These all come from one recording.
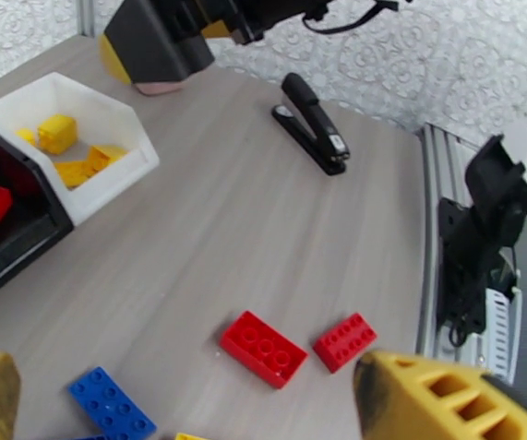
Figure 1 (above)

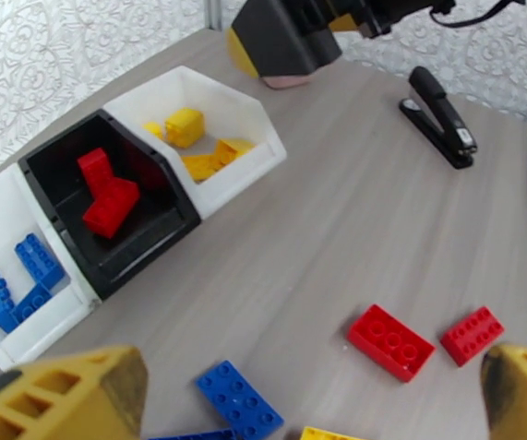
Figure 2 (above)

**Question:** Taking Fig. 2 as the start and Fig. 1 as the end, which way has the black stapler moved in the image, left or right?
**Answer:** left

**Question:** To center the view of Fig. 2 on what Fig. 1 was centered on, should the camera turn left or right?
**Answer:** right

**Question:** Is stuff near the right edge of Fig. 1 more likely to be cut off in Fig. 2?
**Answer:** yes

